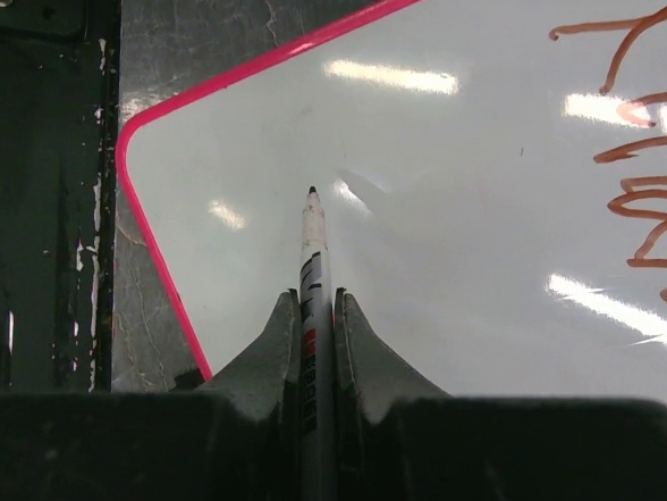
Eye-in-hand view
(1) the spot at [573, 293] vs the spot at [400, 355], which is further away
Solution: spot at [400, 355]
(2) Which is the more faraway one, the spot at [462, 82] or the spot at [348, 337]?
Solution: spot at [462, 82]
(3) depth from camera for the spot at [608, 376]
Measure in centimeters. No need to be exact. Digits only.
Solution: 20
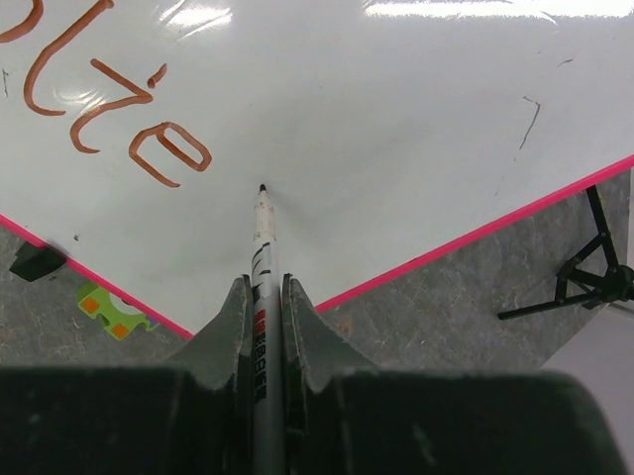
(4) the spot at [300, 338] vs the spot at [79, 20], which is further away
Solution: spot at [79, 20]
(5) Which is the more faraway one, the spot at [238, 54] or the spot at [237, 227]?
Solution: spot at [237, 227]
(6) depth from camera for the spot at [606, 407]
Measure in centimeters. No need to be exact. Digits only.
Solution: 55
